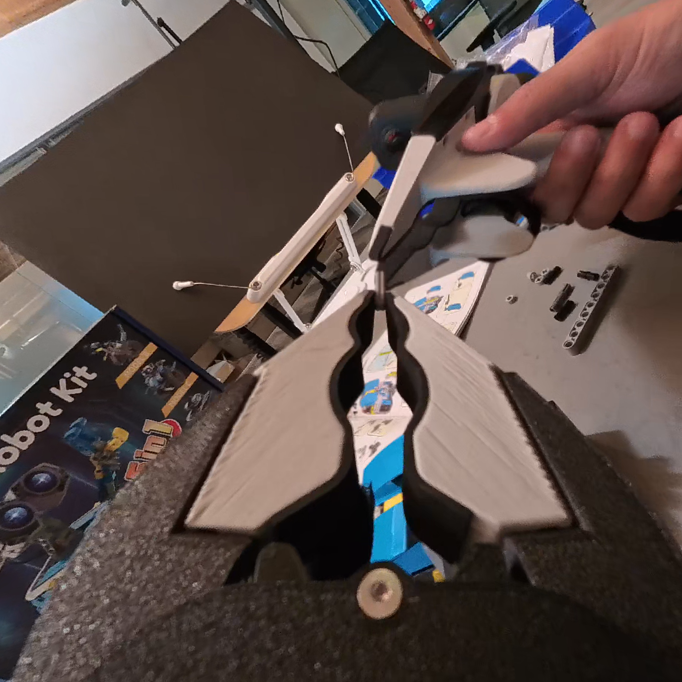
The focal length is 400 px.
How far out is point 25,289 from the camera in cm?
366.1

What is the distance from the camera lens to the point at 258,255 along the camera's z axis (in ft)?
1.655

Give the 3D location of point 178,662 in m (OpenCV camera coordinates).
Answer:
(-0.018, 0.036, 0.049)

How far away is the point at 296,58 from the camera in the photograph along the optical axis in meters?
0.571

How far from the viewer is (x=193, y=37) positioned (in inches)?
22.11

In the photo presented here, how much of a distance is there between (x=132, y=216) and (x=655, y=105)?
20.17 inches

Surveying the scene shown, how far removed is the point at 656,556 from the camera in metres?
0.055

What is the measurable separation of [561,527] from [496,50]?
643mm

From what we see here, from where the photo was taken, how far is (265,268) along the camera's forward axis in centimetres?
48.2

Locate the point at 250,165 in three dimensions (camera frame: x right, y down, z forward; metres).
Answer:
(-0.111, -0.226, 0.528)

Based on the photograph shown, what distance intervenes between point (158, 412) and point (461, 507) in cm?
38.7

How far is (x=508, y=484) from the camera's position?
6.7 cm

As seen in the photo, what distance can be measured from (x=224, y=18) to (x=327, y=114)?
19.7 cm

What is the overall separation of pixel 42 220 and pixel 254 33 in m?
0.374

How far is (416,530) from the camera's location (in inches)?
3.08

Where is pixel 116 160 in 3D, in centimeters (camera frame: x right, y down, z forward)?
(-26.5, -21.7, 51.5)

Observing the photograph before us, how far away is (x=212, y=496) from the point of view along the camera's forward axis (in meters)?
0.071

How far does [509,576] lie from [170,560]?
1.96 inches
